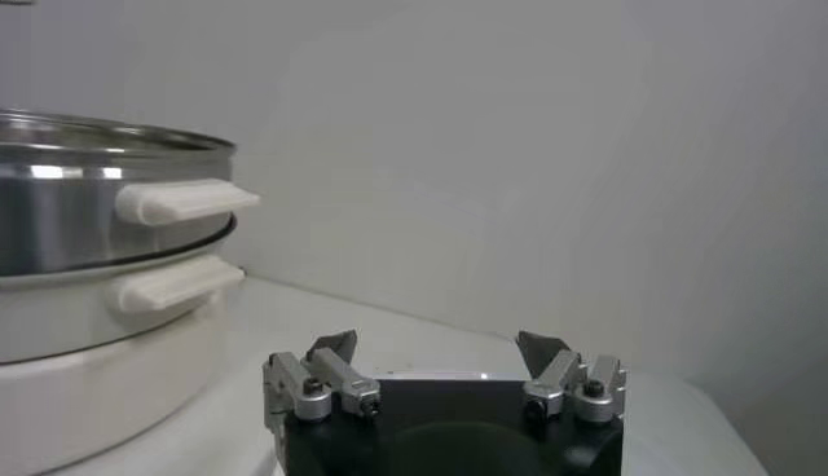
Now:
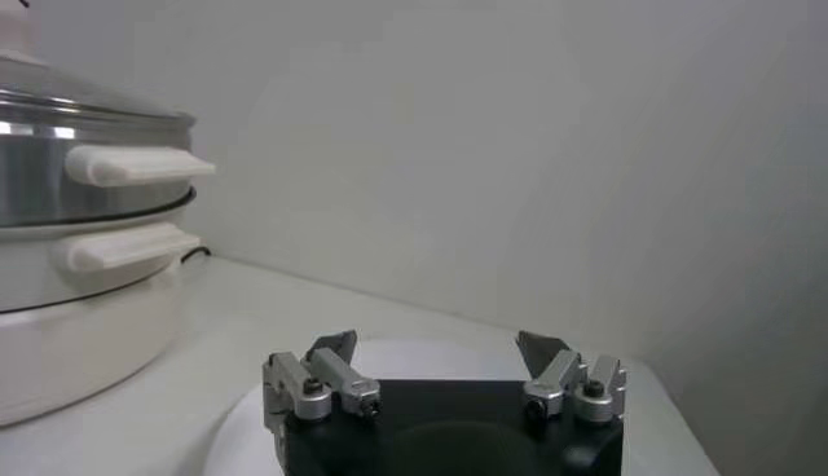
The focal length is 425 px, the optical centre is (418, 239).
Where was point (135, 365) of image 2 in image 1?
[181, 400]
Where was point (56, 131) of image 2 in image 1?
[104, 172]
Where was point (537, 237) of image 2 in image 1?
[583, 252]
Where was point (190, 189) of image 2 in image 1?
[231, 218]
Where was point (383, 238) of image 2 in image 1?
[421, 256]
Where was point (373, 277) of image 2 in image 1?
[410, 296]
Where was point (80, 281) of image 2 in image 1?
[130, 319]
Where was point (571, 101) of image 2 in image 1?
[616, 110]
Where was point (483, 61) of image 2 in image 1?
[521, 72]
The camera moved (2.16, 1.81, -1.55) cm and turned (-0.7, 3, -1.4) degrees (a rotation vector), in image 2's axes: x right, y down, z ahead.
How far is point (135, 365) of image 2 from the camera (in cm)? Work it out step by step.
In image 1: (181, 400)
Lens distortion: small
With the camera's turn undone = (181, 400) rotated by (0.7, -3, 1.4) degrees = (148, 393)
Parallax in y = 393 - 365 = 28 px
Pixels from centre = 393 - 239 = 154 px
Depth = (focal length * move down - pixels from centre * move ahead) / parallax = (425 * 1.81 - 154 * (-1.55)) / 28 = (769.25 - (-238.7)) / 28 = 1007.95 / 28 = 36.0 cm
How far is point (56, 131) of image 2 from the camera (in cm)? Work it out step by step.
In image 1: (104, 172)
Lens distortion: small
With the camera's turn undone = (104, 172) rotated by (0.7, -3, 1.4) degrees = (69, 155)
Parallax in y = 155 - 131 = 24 px
Pixels from centre = 155 - 239 = -84 px
Depth = (focal length * move down - pixels from centre * move ahead) / parallax = (425 * 1.81 - (-84) * (-1.55)) / 24 = (769.25 - 130.2) / 24 = 639.05 / 24 = 26.6 cm
